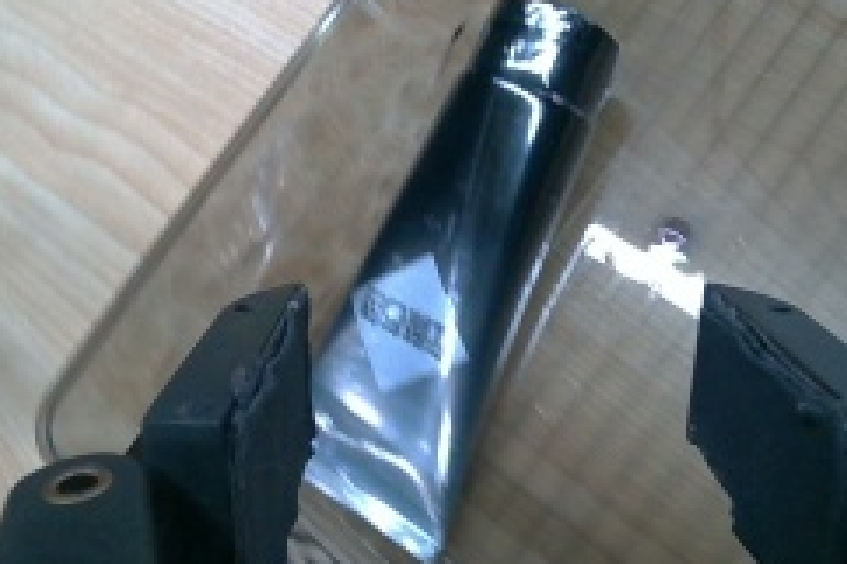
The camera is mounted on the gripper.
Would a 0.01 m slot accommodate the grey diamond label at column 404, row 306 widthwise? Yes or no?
no
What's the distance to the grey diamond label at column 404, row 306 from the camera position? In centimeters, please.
about 19.9 cm
